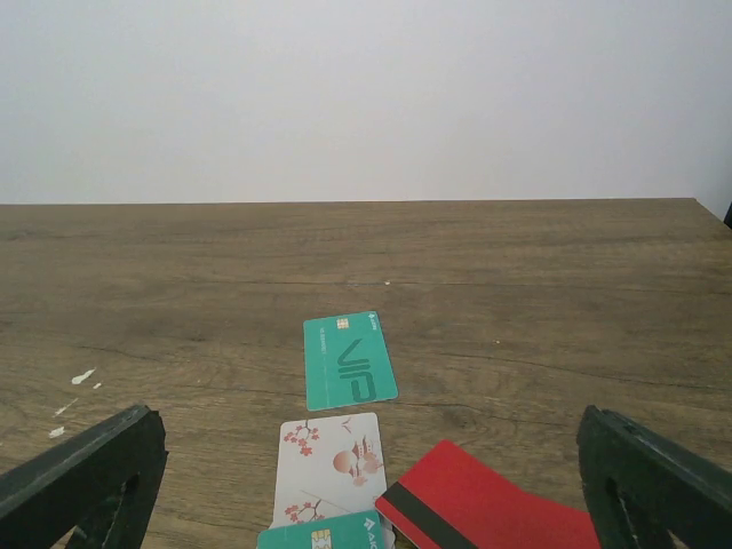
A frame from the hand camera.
(1) With the gripper opened to 26 millimeters, will the teal card at (x=349, y=371) fit between the fingers?
Solution: no
(2) please estimate depth for the teal card at (x=349, y=371)
Solution: 284 millimeters
